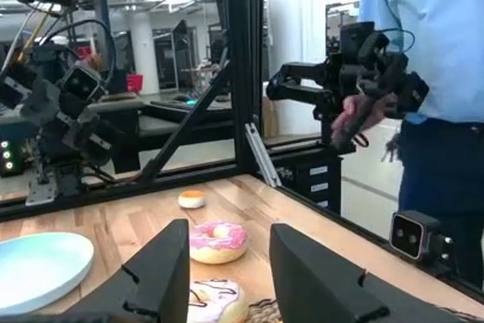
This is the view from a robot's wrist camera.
In a straight line, how far is the pale frosted donut at pixel <217, 306> from the fingertips?
Measured at the fingertips, my distance to the pale frosted donut at pixel <217, 306> is 263 mm.
